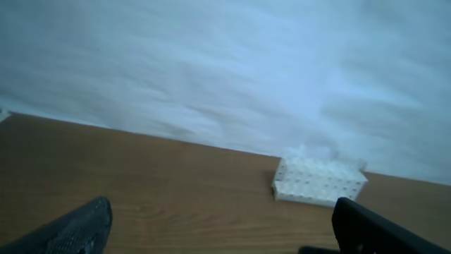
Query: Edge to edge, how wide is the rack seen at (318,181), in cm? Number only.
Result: 10
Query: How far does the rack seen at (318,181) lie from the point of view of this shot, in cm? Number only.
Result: 49
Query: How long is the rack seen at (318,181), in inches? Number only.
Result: 8
